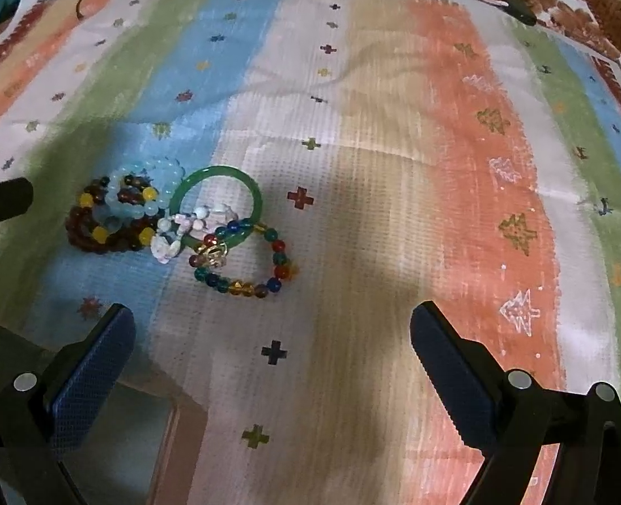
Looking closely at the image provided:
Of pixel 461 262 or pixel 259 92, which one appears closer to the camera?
pixel 461 262

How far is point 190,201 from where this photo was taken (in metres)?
0.27

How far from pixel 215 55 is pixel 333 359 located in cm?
35.2

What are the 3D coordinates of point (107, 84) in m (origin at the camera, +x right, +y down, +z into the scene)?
(-0.242, -0.198, 0.331)

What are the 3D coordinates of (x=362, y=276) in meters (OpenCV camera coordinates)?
(0.037, 0.017, 0.244)

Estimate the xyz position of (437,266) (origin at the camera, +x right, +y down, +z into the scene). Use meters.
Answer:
(0.096, 0.012, 0.251)

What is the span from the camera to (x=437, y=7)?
1.426 ft

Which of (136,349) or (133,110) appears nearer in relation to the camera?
(136,349)

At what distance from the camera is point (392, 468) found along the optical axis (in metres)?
0.19

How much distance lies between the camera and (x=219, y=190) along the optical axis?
0.885 feet

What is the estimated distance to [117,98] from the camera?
0.32 meters

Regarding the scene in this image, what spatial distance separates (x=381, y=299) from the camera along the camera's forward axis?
0.24m

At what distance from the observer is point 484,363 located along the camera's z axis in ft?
0.27

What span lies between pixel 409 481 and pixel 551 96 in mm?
477

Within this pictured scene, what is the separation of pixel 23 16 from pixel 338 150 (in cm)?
78.9

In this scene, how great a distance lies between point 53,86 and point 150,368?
0.40m

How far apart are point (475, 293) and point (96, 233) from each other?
295 millimetres

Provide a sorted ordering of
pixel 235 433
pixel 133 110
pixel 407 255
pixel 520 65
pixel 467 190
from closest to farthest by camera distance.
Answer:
1. pixel 235 433
2. pixel 407 255
3. pixel 467 190
4. pixel 133 110
5. pixel 520 65

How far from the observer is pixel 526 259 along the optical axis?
25.6 centimetres

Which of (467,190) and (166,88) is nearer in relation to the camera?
(467,190)

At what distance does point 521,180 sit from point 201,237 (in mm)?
296

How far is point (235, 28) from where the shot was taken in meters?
0.38

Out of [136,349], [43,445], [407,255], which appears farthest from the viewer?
[407,255]
